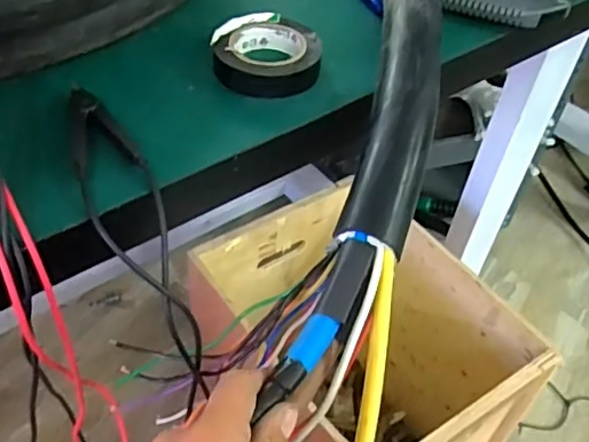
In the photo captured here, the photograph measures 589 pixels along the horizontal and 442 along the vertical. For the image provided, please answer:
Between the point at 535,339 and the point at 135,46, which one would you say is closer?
the point at 135,46

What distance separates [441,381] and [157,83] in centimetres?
69.8

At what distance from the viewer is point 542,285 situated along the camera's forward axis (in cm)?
148.7

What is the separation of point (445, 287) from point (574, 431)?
58.7cm

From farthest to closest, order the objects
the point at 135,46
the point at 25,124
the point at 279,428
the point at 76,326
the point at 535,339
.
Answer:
the point at 76,326, the point at 535,339, the point at 135,46, the point at 25,124, the point at 279,428

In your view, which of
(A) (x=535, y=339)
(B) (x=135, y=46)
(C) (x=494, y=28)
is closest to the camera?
(B) (x=135, y=46)

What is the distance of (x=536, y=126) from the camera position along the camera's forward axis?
0.86 meters

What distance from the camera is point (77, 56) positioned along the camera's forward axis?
43.2 cm

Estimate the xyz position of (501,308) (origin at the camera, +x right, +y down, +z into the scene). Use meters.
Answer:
(0.250, 0.106, 0.788)

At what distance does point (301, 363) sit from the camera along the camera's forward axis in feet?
1.06

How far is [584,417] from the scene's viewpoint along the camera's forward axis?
4.083ft

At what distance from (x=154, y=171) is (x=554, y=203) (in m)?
1.50

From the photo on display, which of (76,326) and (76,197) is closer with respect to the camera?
(76,197)

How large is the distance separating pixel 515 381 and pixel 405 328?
0.853 feet

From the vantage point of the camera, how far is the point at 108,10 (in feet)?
1.38

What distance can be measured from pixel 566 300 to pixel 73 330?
42.23 inches

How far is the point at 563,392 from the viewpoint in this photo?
4.192 ft

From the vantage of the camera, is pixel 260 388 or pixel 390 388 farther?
pixel 390 388

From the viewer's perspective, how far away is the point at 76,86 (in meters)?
0.40

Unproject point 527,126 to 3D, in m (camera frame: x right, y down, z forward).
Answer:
(0.298, -0.121, 0.841)

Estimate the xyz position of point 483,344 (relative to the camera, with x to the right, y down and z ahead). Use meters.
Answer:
(0.244, 0.160, 0.842)

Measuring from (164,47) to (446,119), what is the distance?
39.72 inches

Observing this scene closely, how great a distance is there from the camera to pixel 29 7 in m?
0.36
